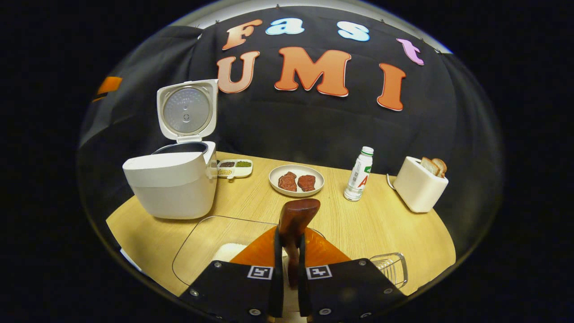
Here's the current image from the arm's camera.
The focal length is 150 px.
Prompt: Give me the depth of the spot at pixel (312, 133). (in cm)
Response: approx. 72.2 cm

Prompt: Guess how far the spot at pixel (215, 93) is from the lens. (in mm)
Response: approx. 383 mm

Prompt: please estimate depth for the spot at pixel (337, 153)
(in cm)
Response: approx. 73.4 cm

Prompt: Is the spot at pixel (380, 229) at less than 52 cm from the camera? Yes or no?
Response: yes

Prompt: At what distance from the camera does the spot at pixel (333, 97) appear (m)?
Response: approx. 0.611 m

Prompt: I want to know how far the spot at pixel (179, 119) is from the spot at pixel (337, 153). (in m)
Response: approx. 0.782 m

